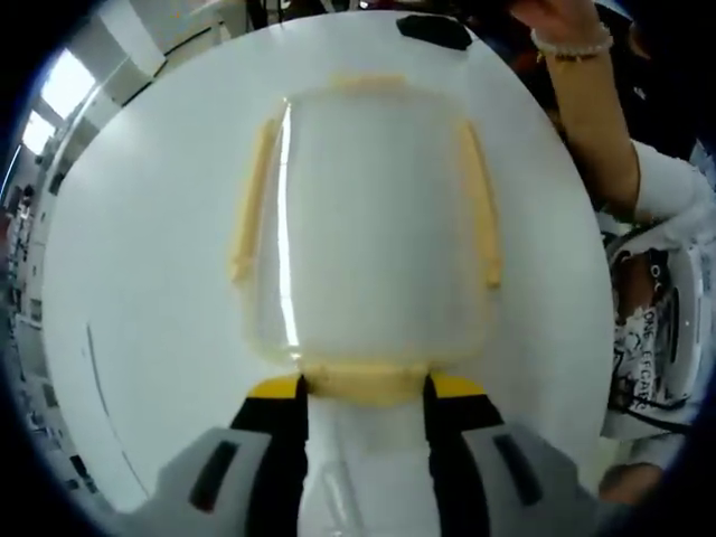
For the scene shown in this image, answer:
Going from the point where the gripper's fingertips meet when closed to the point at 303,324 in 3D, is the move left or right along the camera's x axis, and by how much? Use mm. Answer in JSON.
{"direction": "left", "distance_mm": 28}

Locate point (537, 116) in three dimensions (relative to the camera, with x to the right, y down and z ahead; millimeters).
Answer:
(169, -145, 144)

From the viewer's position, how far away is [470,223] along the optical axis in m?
0.125

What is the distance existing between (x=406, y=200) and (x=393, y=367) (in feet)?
0.292

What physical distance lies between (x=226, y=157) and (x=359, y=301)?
0.466 feet

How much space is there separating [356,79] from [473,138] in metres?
0.107

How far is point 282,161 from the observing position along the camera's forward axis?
13.6 cm

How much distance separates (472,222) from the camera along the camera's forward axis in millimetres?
125

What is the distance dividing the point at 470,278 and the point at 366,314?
0.060 meters

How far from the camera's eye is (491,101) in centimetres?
14.5

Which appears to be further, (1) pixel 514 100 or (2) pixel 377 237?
(1) pixel 514 100

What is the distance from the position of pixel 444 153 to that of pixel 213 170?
16.4 centimetres

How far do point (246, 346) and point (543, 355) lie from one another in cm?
18.0

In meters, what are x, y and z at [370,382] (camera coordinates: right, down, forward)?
(0.004, 0.053, 0.101)

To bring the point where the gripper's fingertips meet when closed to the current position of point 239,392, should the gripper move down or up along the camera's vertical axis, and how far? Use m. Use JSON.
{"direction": "down", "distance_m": 0.023}

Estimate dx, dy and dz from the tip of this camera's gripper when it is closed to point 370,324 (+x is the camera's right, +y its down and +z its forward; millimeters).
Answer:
(7, -21, -7)

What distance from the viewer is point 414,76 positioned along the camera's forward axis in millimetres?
151

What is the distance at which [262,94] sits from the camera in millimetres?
153

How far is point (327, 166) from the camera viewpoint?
13.4 cm

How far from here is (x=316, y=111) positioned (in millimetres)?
144

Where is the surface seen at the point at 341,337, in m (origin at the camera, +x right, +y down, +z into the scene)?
(-0.010, 0.036, 0.116)

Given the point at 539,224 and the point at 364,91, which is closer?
the point at 539,224

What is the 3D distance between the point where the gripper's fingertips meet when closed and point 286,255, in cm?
6.9

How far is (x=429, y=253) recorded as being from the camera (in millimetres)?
123

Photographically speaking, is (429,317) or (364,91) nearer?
(429,317)
